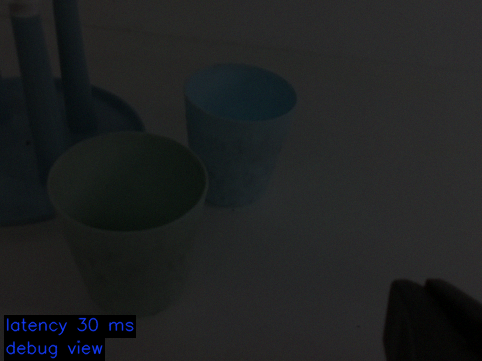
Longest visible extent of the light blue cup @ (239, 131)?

10.6 cm

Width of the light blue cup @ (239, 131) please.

6.7 cm

